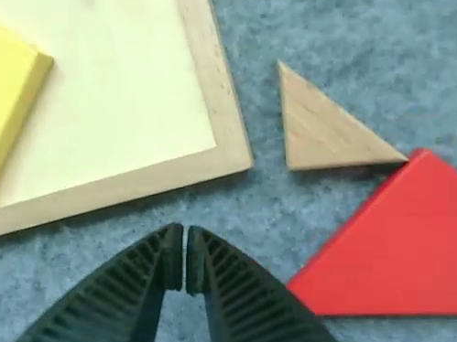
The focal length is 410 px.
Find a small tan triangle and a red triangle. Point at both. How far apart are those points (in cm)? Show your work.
Small tan triangle: pixel (324, 137), depth ≈ 12.3 cm
Red triangle: pixel (410, 254), depth ≈ 12.0 cm
Difference across the image ≈ 4.1 cm
Depth difference = 12.3 - 12.0 = 0.3 cm
Total distance = √(difference across the image² + depth difference²) = √(4.1² + 0.3²) = 4.1 cm
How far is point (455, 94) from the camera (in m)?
0.124
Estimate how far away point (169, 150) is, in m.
0.142
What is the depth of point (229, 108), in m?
0.131
